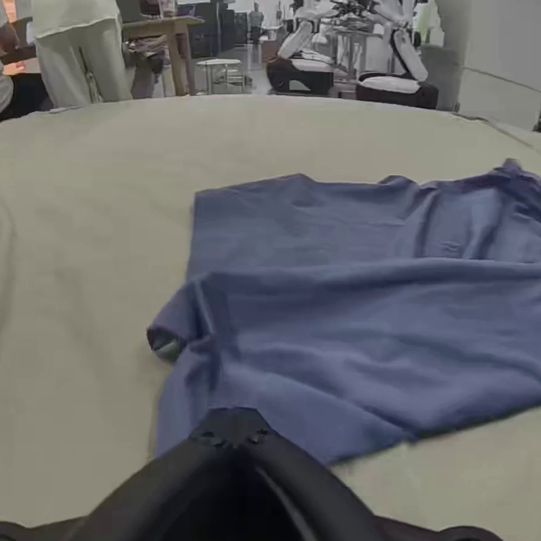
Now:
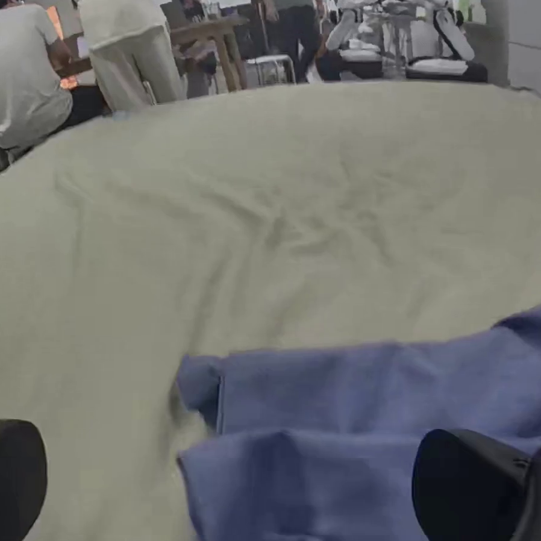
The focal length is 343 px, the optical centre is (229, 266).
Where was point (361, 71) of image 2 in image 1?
[310, 82]
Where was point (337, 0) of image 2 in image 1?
[296, 9]
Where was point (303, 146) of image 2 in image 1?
[243, 166]
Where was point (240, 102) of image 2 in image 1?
[183, 108]
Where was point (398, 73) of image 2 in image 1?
[348, 87]
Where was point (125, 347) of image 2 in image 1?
[31, 410]
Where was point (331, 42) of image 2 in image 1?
[284, 50]
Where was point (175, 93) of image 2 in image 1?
[119, 89]
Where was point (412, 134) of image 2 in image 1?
[362, 160]
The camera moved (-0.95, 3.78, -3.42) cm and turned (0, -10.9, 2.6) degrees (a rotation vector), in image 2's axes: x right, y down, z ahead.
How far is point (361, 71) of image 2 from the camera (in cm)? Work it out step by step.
Match in image 1: (310, 82)
Lens distortion: too large to triangulate
Depth ≈ 297.9 cm
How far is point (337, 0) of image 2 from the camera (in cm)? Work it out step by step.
Match in image 1: (296, 9)
Lens distortion: too large to triangulate
Depth ≈ 266.9 cm
